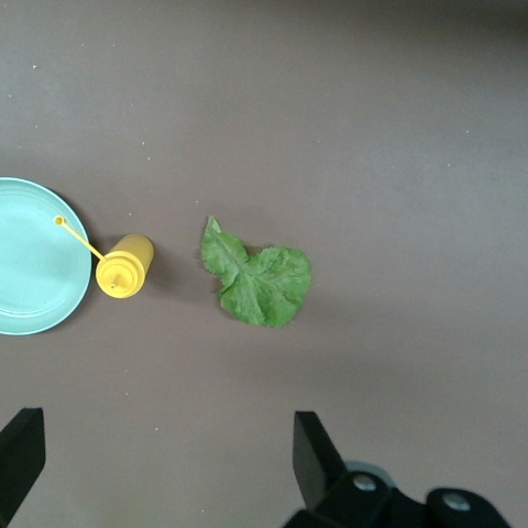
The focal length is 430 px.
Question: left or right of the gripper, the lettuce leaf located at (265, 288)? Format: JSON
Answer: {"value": "right"}

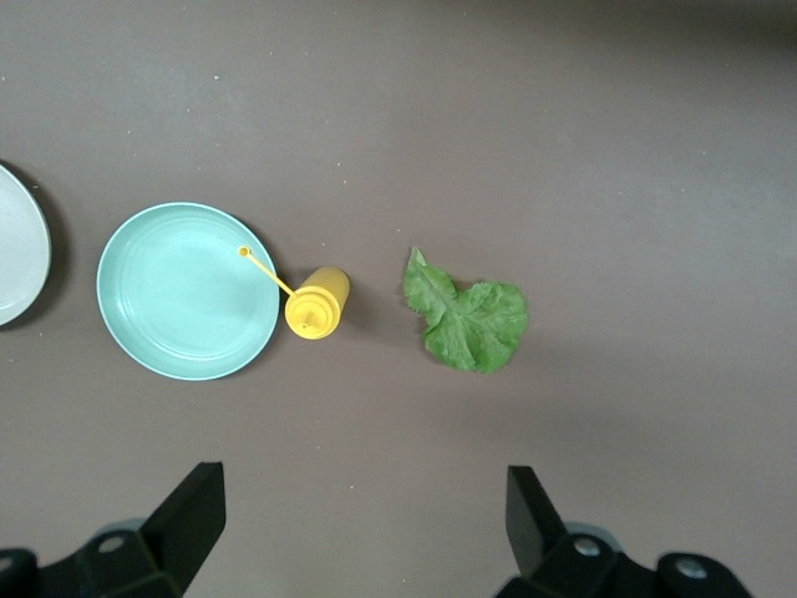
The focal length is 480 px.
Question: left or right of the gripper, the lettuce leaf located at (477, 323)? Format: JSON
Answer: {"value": "right"}

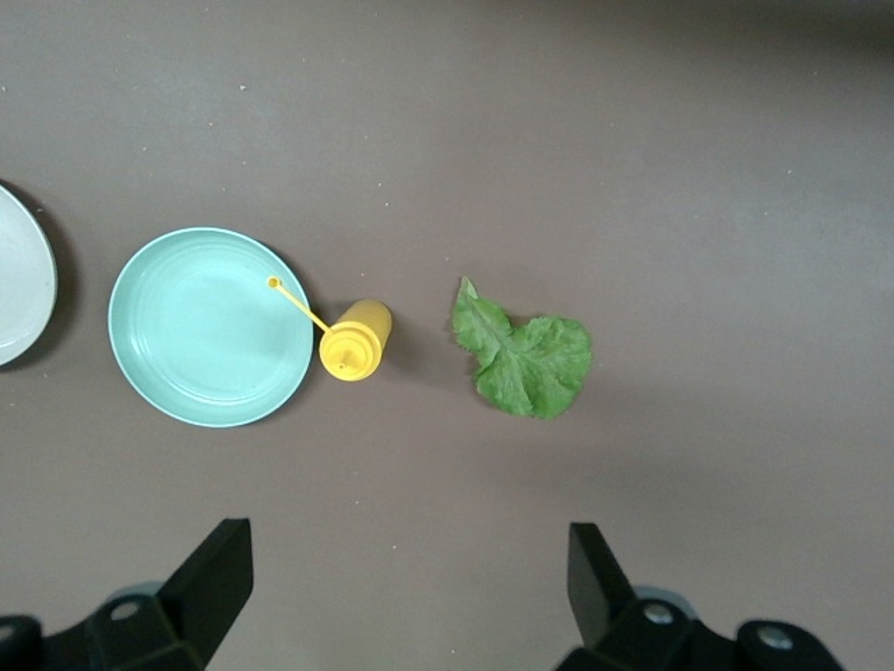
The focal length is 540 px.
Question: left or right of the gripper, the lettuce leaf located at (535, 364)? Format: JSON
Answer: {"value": "right"}

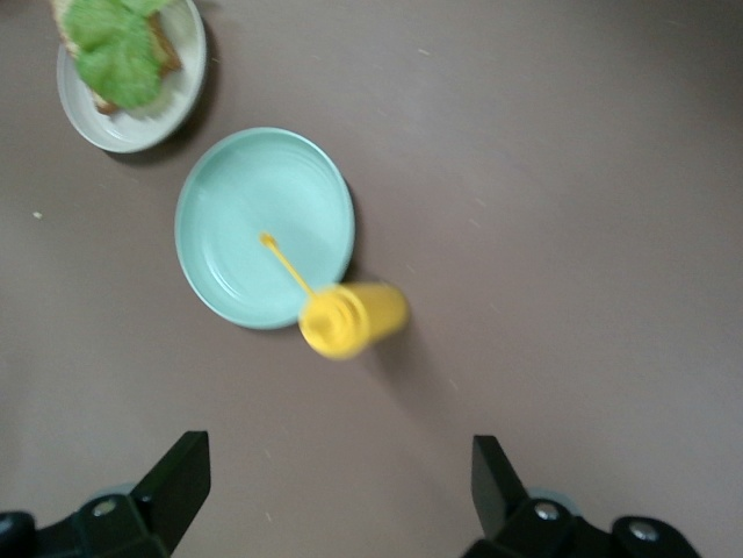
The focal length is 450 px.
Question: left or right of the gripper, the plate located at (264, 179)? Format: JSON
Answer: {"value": "left"}

